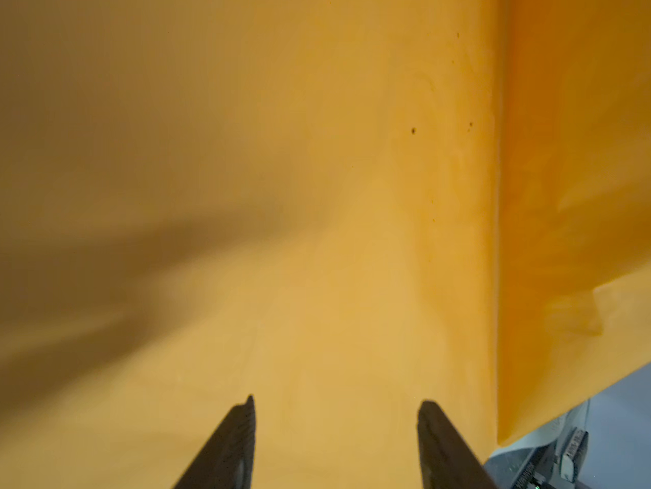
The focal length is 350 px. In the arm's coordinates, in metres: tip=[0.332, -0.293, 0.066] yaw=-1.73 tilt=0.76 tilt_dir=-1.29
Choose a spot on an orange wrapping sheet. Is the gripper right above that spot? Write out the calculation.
Orange wrapping sheet: at (348, 172)
Spot straight below the gripper: (239, 356)
Gap right in the image ~ 0.051 m
Gap up in the image ~ 0.064 m
Image right, in the arm's axes = (cos(yaw), sin(yaw)) = (cos(-1.73), sin(-1.73)) = (-0.159, -0.987)
Image up, in the arm's axes = (-sin(yaw), cos(yaw)) = (0.987, -0.159)
Move = gap right * image right + gap up * image up = 0.051 * (-0.159, -0.987) + 0.064 * (0.987, -0.159) = (0.055, -0.061) m
Target = tip + move = (0.332, -0.293) + (0.055, -0.061) = (0.387, -0.354) m
Length of the move = sqrt(0.055**2 + (-0.061)**2) = 0.082 m
Lined up (within 0.02 m)? 0.082 >= 0.02, so no
